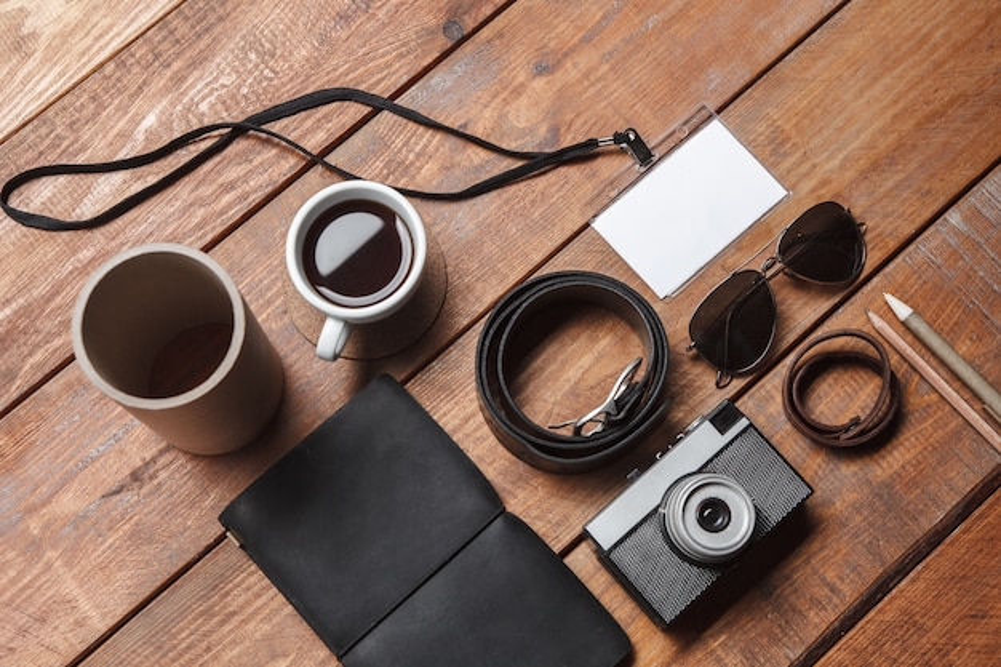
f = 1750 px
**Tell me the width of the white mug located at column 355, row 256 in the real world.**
0.078 metres

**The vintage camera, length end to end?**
0.114 metres

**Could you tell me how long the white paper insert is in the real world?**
0.098 metres

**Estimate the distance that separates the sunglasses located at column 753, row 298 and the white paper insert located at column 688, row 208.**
0.066 metres

